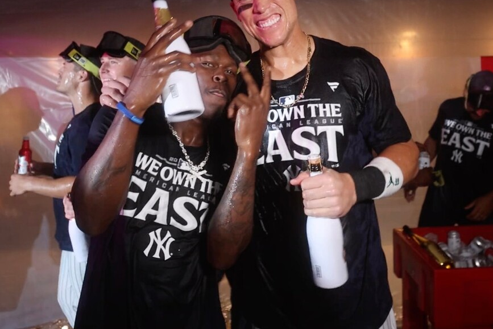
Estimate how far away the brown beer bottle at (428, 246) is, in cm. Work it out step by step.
Opposite edges: (405, 225), (453, 267)
True size ≈ 34.7 cm
Apparent size = √((453 − 405)² + (267 − 225)²) = 64 px
Focal length ≈ 410 px
Depth = focal length × true size ÷ apparent size = 410 × 34.7 ÷ 64 = 222.3 cm
